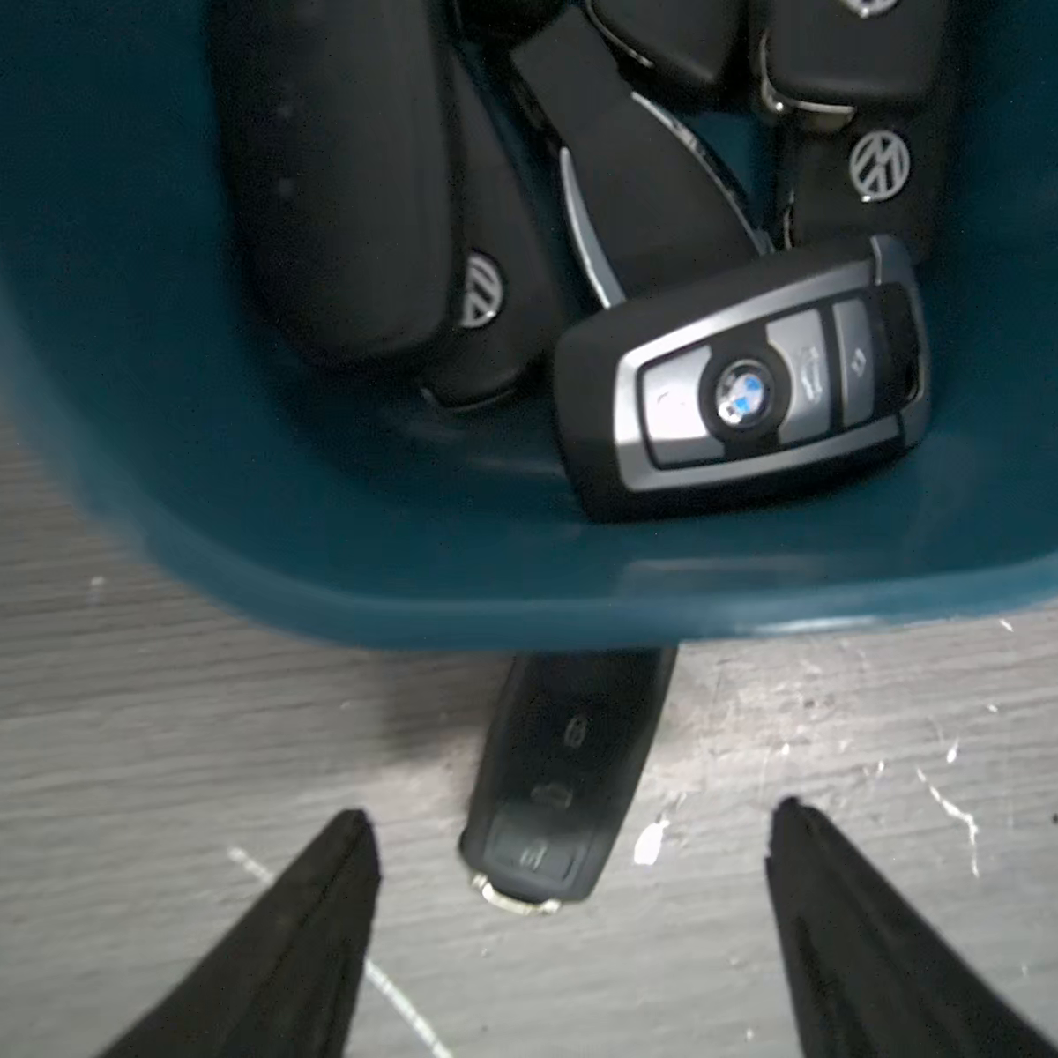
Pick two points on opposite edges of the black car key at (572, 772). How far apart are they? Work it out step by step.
Physical span ~ 3.2 cm
Edge pixels: (486, 744), (633, 793)
Span in the image = sqrt((633 - 486)**2 + (793 - 744)**2) = 155 px
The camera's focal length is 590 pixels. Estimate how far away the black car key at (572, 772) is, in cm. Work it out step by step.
Distance from the camera = focal length * physical span / span in the image = 590 * 3.2 / 155 = 12.2 cm
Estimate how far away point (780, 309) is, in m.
0.09
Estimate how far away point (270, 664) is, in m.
0.13
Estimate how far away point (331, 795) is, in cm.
13.5
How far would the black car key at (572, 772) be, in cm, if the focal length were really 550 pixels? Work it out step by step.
Distance from the camera = focal length * physical span / span in the image = 550 * 3.2 / 155 = 11.4 cm
